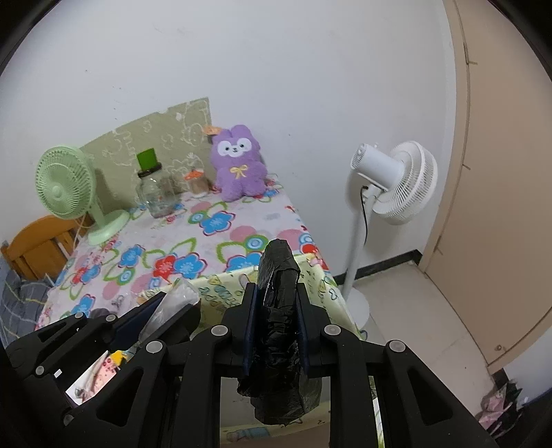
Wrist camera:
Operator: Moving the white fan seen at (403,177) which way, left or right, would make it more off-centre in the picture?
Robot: right
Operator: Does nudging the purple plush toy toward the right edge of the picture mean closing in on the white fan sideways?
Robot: yes
